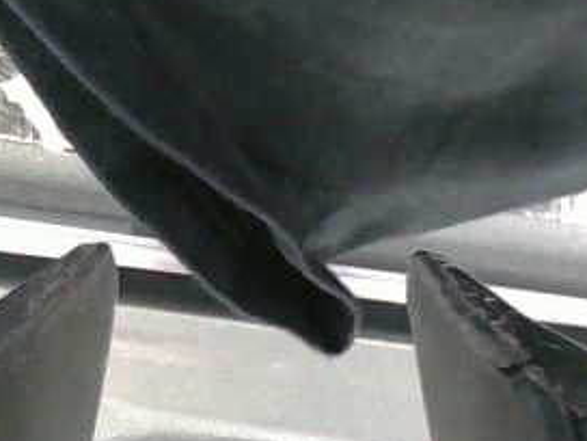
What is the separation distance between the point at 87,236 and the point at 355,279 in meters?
0.060

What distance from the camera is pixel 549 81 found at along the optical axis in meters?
0.147

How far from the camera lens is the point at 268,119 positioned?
0.155m

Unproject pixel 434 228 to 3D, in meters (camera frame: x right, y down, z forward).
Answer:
(0.029, 0.001, 0.173)

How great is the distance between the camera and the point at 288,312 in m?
0.158

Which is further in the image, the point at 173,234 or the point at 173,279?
the point at 173,279

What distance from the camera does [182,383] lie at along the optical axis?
0.212 m

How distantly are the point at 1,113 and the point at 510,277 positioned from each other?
111 millimetres

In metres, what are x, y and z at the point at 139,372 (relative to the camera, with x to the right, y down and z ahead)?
(-0.038, 0.037, 0.210)

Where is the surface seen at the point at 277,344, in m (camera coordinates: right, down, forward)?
(-0.004, 0.029, 0.200)

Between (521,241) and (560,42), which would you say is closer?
(560,42)

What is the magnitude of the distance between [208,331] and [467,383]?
9.7 centimetres

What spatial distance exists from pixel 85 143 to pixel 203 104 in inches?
0.85

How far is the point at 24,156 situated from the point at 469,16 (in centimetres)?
9.0

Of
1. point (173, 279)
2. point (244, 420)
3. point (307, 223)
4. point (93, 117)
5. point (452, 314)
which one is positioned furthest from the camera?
point (244, 420)

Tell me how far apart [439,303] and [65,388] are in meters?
0.056

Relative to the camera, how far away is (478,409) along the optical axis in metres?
0.107

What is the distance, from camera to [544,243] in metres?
0.175

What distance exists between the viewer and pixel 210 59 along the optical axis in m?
0.145

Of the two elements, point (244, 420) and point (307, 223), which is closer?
point (307, 223)

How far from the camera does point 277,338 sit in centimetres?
19.8

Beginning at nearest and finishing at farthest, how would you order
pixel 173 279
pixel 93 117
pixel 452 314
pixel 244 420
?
1. pixel 452 314
2. pixel 93 117
3. pixel 173 279
4. pixel 244 420

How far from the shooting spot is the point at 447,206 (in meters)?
0.168
